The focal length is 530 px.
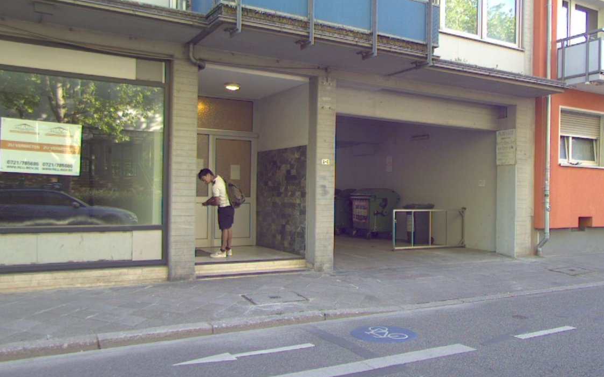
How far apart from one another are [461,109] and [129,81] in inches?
288

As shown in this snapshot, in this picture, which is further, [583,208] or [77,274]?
[583,208]

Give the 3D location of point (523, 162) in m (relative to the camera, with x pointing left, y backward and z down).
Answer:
(-5.14, -12.19, -0.57)

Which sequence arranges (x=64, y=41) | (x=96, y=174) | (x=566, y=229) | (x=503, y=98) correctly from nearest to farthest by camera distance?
(x=64, y=41)
(x=503, y=98)
(x=566, y=229)
(x=96, y=174)

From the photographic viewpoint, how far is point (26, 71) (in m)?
7.51

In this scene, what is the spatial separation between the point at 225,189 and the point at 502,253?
21.3ft

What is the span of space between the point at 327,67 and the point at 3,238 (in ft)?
18.9

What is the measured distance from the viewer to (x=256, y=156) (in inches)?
454

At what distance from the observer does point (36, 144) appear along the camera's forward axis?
745 centimetres

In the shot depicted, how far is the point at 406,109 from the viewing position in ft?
36.6

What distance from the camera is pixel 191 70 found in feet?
30.1

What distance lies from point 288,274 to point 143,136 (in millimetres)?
3330

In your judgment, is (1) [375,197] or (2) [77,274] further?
(1) [375,197]

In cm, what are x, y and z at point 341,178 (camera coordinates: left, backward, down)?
(-137, -1848, -34)

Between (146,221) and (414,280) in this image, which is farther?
(414,280)

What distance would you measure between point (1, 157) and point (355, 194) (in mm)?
10177

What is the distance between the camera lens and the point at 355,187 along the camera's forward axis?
15.9 meters

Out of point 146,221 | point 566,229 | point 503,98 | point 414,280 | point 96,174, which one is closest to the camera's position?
point 146,221

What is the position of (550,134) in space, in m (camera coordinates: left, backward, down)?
(-5.83, -12.32, -1.21)

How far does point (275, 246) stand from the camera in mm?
10625

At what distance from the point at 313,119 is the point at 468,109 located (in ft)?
14.7

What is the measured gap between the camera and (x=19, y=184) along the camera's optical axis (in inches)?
774

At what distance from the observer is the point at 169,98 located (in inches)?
323
